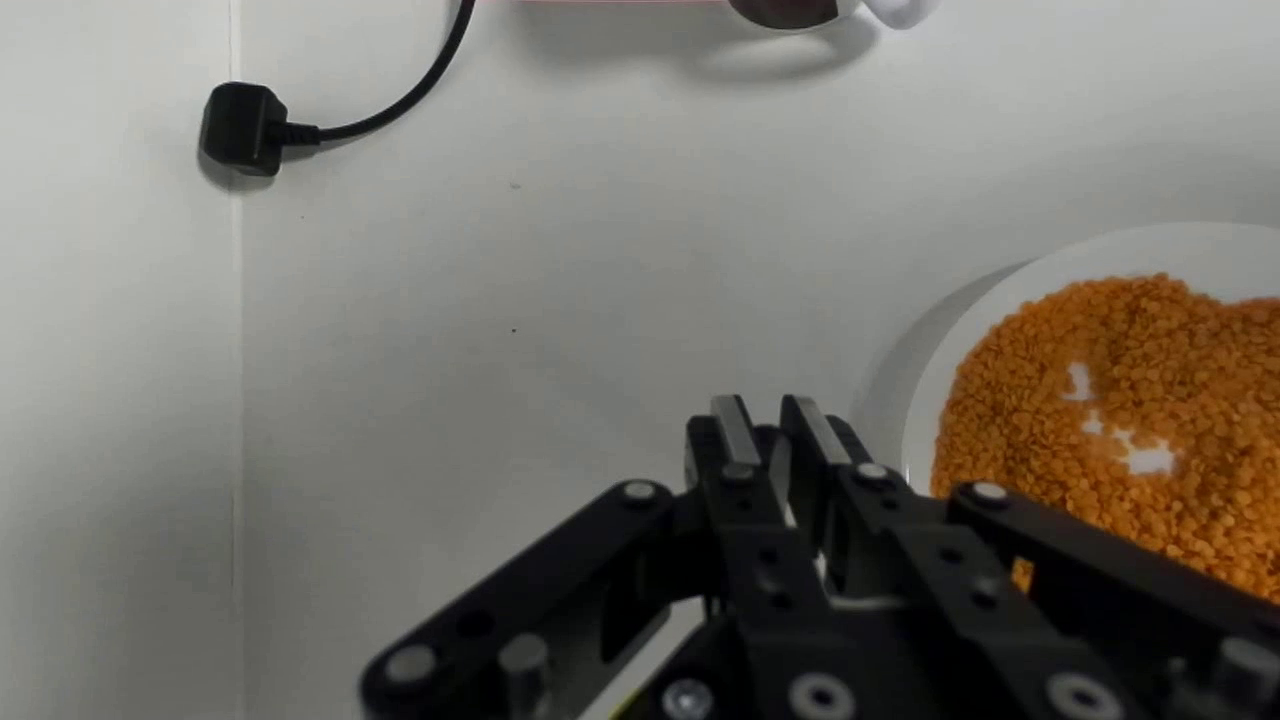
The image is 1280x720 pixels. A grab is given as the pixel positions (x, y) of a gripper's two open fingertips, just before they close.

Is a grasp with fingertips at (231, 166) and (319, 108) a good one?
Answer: No

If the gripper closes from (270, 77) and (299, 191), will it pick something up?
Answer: Yes

